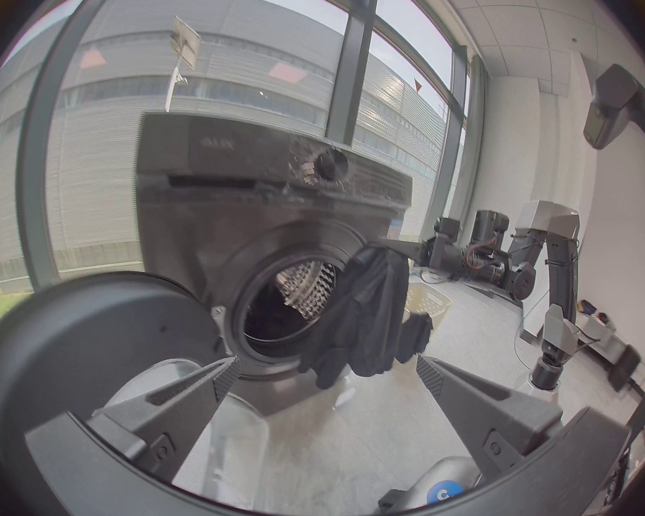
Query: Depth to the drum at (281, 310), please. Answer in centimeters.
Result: 62.8 centimeters.
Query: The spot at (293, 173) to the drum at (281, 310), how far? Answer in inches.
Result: 18.7 inches.
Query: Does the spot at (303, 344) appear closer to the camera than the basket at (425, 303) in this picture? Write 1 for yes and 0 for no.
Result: 1
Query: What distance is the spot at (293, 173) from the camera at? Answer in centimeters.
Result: 28.3 centimeters.
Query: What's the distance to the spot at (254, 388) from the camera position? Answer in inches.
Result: 17.1 inches.
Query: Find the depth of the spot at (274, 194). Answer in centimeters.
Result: 28.3 centimeters.
